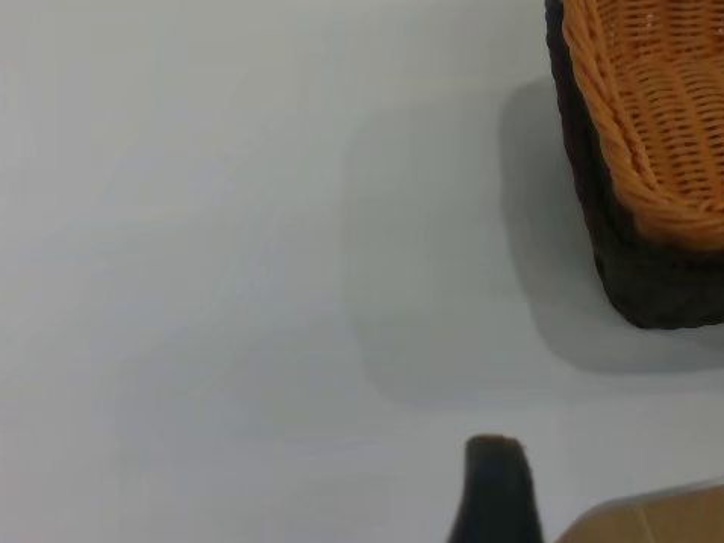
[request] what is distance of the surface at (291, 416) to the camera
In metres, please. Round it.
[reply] Roughly 0.50 metres.
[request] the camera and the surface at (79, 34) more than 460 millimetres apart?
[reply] Yes.
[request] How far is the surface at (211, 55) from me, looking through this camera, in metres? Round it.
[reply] Roughly 0.61 metres.
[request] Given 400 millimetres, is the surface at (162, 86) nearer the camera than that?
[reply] No.
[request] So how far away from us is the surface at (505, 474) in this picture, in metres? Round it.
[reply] Roughly 0.11 metres.
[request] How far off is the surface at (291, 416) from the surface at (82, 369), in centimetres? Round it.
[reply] Roughly 12 centimetres.
